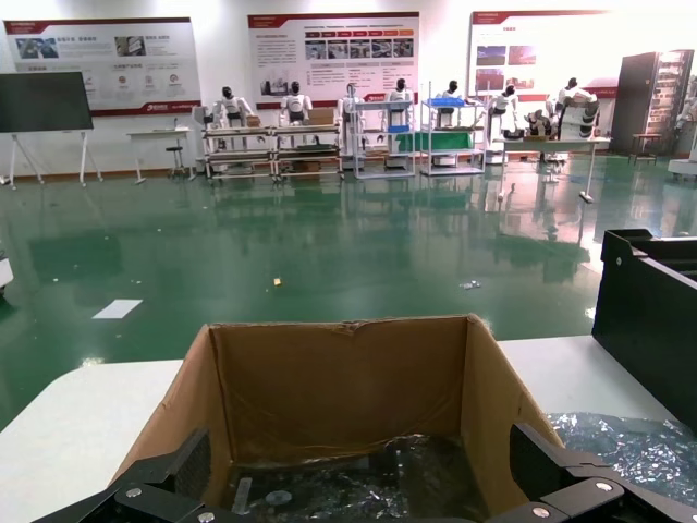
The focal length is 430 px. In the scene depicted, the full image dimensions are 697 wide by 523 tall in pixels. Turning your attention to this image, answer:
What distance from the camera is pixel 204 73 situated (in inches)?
245.17

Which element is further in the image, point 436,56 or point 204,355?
point 436,56

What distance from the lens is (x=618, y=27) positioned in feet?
20.70

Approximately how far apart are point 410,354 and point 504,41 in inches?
281.74

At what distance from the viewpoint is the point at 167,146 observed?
6.39 metres

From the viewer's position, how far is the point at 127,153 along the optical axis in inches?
253.79

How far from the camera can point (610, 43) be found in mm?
6379

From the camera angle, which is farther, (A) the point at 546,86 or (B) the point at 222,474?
(A) the point at 546,86

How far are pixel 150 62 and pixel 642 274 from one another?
703.2 centimetres

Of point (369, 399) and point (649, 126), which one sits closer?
point (369, 399)

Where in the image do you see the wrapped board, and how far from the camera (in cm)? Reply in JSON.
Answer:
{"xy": [370, 478], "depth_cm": 39.9}

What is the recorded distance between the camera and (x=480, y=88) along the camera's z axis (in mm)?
6517

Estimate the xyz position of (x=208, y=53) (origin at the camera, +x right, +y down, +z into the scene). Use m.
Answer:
(-1.987, -2.981, 6.153)

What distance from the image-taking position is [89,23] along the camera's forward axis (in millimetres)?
5873

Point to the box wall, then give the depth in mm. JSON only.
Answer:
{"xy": [337, 393], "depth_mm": 423}

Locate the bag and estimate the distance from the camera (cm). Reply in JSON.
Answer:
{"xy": [625, 440], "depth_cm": 42.0}

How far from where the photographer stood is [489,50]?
6.35 m

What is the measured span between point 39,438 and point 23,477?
2.20 inches

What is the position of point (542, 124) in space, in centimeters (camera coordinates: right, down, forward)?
(208.9, -142.6, 449.3)

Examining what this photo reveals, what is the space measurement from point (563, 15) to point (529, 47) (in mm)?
618
